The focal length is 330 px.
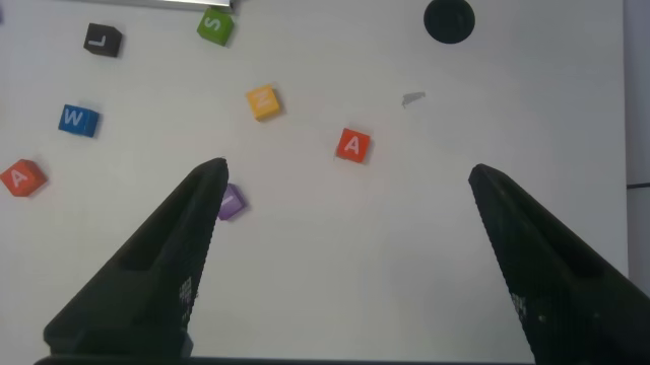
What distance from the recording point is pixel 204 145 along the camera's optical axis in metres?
0.367

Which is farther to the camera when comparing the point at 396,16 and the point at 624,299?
the point at 396,16

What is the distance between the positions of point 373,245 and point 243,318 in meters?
0.160

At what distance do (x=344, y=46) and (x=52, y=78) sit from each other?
33.7 centimetres

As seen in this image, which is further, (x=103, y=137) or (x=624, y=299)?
(x=103, y=137)

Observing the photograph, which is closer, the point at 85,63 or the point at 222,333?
the point at 222,333

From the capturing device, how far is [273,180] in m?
0.364

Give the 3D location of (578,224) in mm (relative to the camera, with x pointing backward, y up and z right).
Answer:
(-360, -42, 283)

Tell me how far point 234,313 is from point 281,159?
0.174 m

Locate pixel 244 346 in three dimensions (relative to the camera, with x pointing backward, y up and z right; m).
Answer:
(-0.349, -0.171, -0.083)

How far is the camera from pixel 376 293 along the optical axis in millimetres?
354

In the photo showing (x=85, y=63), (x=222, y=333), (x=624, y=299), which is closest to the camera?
(x=624, y=299)

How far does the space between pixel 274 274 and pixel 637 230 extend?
1.348ft

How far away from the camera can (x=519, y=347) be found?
0.349 metres

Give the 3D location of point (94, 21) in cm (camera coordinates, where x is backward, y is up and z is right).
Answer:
(-37.8, 19.1, -26.4)

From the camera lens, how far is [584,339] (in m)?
0.067

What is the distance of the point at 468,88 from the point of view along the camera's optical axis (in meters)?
0.372

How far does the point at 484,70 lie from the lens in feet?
1.224

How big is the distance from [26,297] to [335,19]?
0.460 meters

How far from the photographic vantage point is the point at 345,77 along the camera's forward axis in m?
0.372

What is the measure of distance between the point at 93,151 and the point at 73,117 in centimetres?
4.1

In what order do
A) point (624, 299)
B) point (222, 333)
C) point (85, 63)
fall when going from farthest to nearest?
1. point (85, 63)
2. point (222, 333)
3. point (624, 299)

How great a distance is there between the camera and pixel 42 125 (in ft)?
1.213
